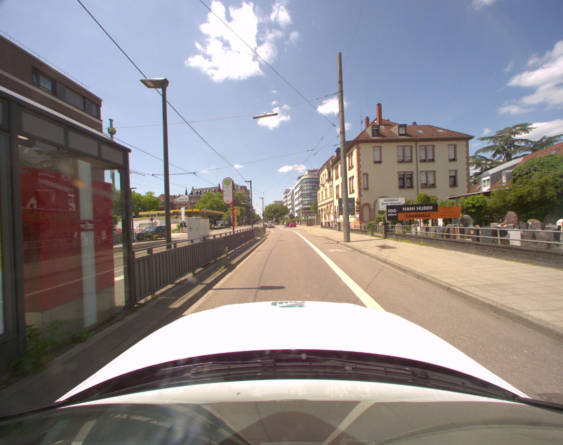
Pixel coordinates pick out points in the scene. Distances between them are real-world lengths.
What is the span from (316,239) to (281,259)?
979 centimetres

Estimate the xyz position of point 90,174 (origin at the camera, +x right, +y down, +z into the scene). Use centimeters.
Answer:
(-255, -61, 276)

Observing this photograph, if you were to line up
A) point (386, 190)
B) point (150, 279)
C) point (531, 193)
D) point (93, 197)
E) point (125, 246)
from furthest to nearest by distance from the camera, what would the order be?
point (386, 190), point (531, 193), point (150, 279), point (125, 246), point (93, 197)

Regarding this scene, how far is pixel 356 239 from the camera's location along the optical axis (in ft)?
47.0

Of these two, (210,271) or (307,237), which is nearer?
(210,271)

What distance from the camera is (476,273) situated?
17.0 ft

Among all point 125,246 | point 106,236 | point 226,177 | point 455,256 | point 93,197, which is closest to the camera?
point 93,197

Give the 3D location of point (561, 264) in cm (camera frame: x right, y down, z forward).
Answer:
(655, 101, 500)

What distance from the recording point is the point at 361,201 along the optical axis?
2691 cm

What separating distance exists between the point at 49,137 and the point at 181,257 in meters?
3.30

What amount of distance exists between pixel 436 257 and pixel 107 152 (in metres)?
9.08

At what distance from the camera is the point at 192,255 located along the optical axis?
5715 millimetres

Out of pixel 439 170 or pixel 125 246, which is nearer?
pixel 125 246

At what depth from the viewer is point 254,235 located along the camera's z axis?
55.2 feet

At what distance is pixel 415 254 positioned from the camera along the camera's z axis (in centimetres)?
804

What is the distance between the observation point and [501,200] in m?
14.7

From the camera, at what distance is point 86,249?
2.72 m

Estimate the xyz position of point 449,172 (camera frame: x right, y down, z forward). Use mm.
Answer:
(21255, -6260, 27326)

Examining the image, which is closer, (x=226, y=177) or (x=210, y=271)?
(x=210, y=271)

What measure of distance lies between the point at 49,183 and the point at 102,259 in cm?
114

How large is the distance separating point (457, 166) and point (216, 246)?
3276cm

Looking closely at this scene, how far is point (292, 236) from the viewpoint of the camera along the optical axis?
67.7 ft

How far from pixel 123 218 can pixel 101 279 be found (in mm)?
969
